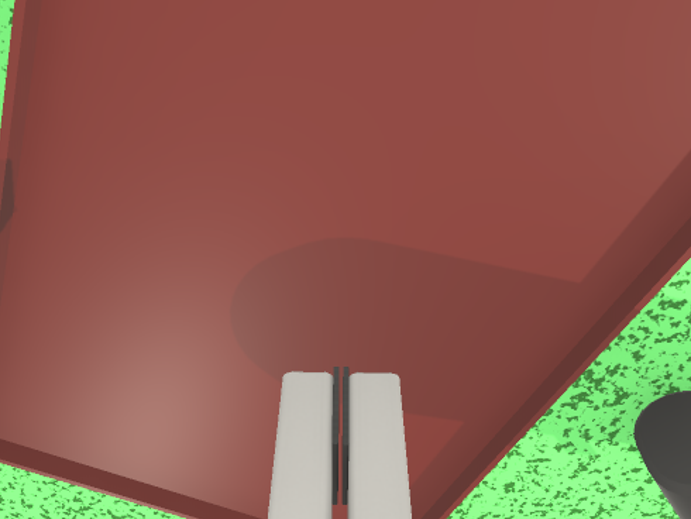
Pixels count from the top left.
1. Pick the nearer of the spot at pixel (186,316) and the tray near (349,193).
tray near (349,193)
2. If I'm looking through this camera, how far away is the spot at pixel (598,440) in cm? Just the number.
21.4
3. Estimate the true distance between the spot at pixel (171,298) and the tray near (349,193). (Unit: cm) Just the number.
6.6
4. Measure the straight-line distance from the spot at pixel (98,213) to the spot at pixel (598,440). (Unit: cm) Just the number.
18.5
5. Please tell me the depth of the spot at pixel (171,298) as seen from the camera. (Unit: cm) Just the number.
18.4
